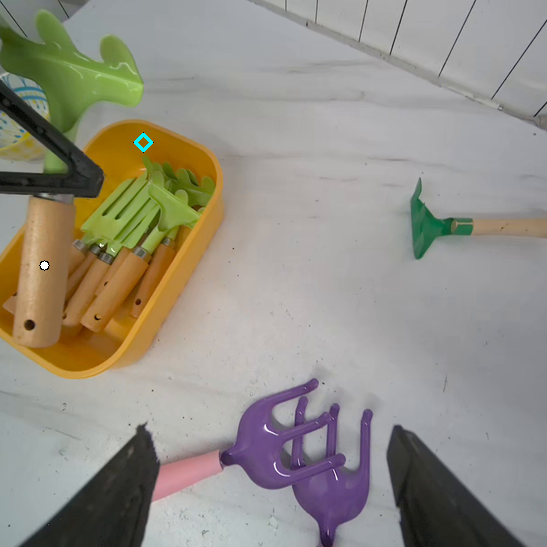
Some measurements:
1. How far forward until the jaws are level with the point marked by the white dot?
Around 5 inches forward.
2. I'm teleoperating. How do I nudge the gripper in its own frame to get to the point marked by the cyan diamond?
The point marked by the cyan diamond is 6 inches to the left, 2 inches up and 13 inches forward.
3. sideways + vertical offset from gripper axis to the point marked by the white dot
I'd say 6 inches to the left and 0 inches up.
